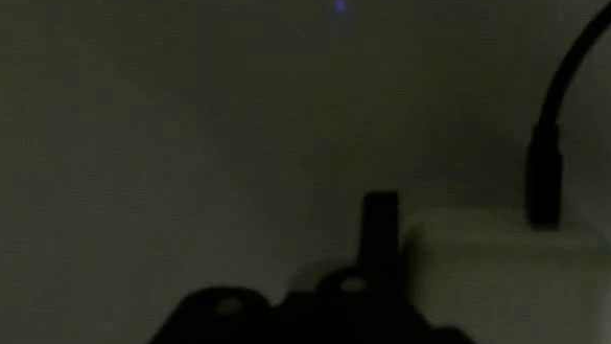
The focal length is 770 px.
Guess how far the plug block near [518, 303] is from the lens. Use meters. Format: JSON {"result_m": 0.163}
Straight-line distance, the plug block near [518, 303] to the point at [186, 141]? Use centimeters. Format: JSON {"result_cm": 8.7}
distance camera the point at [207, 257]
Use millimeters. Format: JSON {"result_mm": 194}
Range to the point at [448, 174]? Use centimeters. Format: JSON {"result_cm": 18.2}
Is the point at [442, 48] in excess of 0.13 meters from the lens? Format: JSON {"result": true}
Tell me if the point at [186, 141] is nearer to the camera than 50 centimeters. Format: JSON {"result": true}
